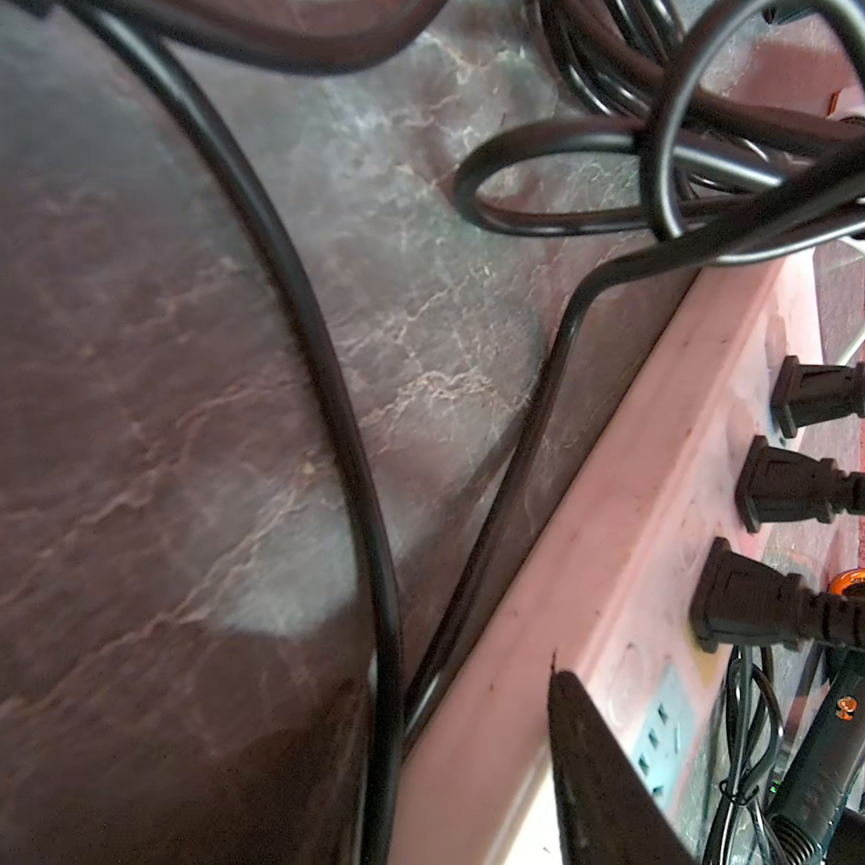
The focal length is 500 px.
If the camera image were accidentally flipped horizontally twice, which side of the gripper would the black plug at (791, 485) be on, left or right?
right
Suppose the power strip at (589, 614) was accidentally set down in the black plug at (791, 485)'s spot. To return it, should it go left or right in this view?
left
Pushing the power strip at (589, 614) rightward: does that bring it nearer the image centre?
no
